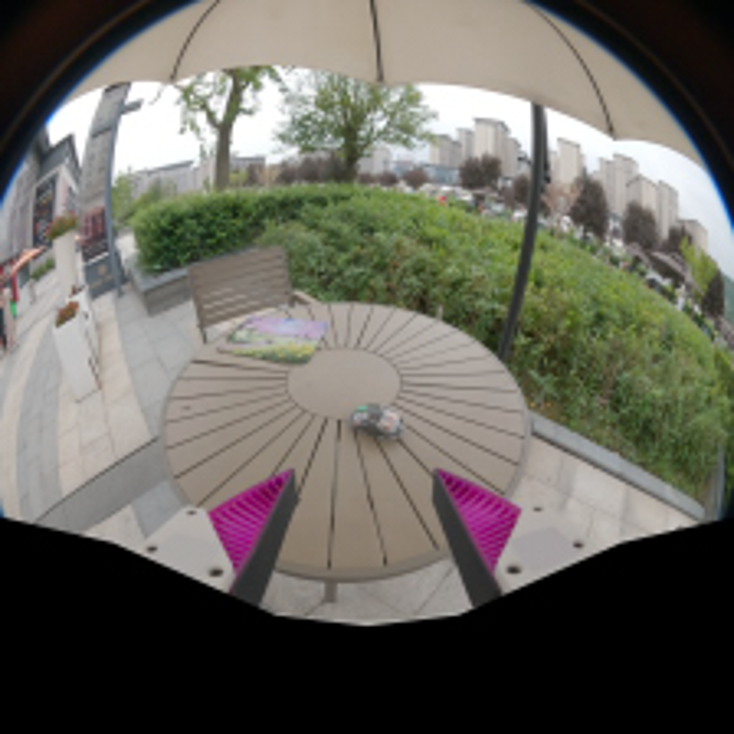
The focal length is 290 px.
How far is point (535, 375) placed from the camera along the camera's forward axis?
5.394 ft

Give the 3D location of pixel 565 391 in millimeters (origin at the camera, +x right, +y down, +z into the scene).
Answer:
(1340, 174, 1599)

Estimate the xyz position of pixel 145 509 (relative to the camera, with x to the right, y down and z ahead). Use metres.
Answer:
(-1.116, 0.724, 0.953)

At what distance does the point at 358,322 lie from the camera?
0.861 meters

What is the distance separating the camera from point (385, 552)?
33.5 centimetres

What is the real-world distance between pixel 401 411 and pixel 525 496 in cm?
117.8

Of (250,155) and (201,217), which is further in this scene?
(250,155)

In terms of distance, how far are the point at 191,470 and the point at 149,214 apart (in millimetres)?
3534

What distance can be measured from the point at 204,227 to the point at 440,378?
357.8cm

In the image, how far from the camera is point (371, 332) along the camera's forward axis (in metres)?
0.816

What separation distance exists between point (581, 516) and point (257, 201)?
15.300 ft

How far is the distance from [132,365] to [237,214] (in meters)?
2.430

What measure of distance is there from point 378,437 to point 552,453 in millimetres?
1531

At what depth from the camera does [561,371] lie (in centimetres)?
162.1

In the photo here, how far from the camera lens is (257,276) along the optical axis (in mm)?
1272

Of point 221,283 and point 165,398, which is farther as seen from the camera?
point 221,283

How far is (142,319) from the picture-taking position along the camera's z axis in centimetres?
251.6

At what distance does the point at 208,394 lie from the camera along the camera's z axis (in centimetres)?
55.7

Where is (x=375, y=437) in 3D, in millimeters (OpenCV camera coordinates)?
(14, 130, 510)

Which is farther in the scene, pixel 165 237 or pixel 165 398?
pixel 165 237

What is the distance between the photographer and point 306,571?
308 mm

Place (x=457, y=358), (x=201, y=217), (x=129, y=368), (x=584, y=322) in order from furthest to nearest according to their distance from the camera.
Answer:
(x=201, y=217), (x=129, y=368), (x=584, y=322), (x=457, y=358)

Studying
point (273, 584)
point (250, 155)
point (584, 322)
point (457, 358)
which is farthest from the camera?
point (250, 155)
